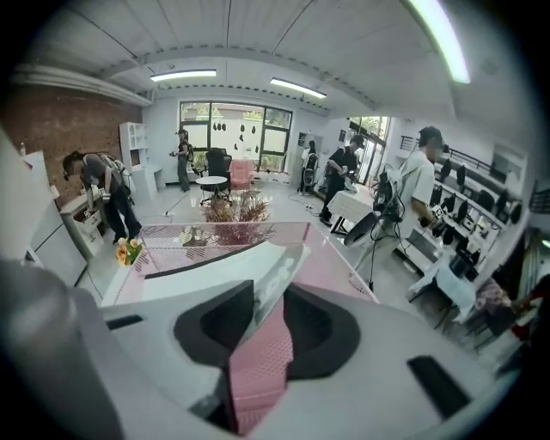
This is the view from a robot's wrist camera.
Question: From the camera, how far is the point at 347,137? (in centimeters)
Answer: 423.7

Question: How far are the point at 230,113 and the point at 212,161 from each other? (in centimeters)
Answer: 220.2

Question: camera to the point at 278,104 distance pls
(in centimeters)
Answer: 325.4

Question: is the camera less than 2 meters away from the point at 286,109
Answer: no

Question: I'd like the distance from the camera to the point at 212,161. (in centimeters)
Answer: 249.3

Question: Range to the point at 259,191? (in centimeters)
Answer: 213.5

